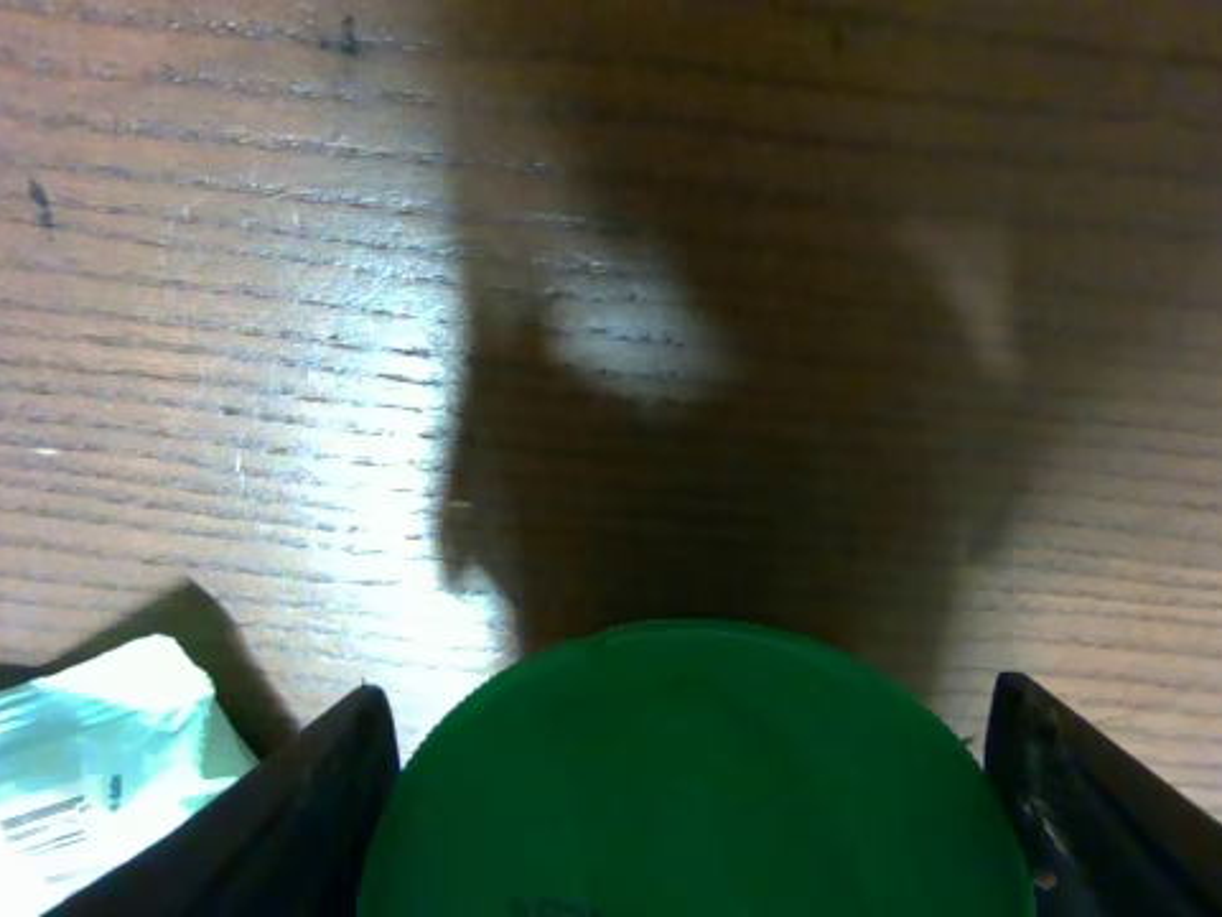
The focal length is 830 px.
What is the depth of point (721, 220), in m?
0.086
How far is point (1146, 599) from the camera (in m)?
0.110
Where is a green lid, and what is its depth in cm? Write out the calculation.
Location: (691, 767)
Edge pixels: (406, 769), (978, 769)
Span in pixels = 978 - 406 = 572 px
Real span: about 5.5 cm
Distance from the camera = focal length * real span / span in pixels = 830 * 5.5 / 572 = 8.0 cm
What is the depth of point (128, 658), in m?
0.112
